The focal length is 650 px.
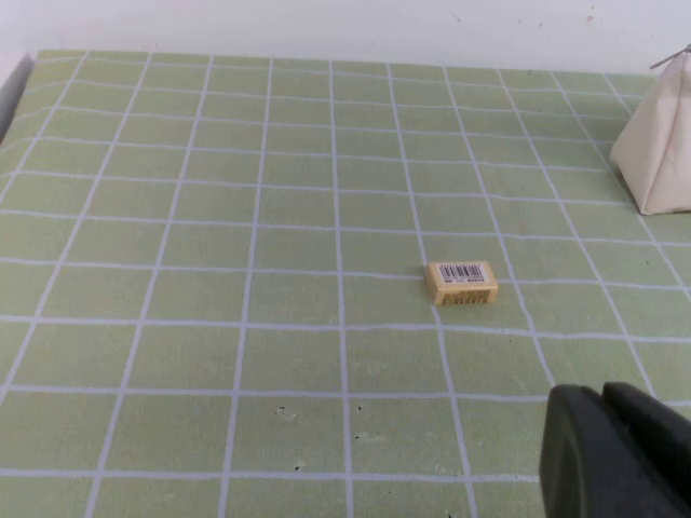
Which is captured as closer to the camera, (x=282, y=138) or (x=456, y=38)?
(x=282, y=138)

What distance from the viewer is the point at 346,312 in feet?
1.085

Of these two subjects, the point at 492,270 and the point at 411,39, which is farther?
the point at 411,39

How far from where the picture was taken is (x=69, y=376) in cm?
28.8

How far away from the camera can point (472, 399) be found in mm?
296

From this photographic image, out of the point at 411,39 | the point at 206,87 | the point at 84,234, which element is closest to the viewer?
the point at 84,234

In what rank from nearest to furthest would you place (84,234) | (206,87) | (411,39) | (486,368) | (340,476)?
1. (340,476)
2. (486,368)
3. (84,234)
4. (206,87)
5. (411,39)

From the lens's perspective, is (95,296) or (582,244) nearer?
(95,296)

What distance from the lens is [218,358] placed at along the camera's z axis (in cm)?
30.2

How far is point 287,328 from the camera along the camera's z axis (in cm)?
31.9

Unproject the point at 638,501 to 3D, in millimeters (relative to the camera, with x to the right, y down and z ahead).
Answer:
(34, 27, 76)

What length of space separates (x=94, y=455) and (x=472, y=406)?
0.160 metres

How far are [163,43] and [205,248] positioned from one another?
0.888 ft

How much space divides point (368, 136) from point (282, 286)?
17.1 cm

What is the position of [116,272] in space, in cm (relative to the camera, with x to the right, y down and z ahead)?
(-11.7, 0.2, 34.0)

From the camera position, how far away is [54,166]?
1.335 feet

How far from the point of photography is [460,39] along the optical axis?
1.857 ft

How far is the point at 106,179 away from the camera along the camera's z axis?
40.2 centimetres

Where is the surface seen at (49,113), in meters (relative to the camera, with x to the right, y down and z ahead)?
(-0.202, -0.107, 0.454)

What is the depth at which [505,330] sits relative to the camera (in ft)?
1.084

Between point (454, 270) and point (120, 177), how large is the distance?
0.213 metres

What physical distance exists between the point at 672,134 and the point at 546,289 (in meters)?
0.128

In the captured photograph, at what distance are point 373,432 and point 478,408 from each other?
50mm
